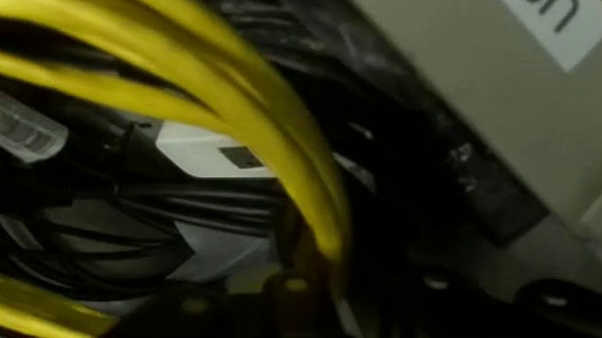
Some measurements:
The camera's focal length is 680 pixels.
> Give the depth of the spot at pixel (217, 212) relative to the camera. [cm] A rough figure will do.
Somewhere near 18 centimeters.
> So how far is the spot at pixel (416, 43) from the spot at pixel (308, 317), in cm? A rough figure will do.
Around 5 centimeters, point to point.
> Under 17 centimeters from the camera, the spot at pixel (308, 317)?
Yes
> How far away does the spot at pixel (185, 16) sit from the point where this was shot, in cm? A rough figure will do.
Estimated at 12 centimeters.
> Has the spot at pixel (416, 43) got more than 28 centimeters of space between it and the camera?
No
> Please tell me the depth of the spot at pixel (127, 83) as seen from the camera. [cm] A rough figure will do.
Around 12 centimeters.
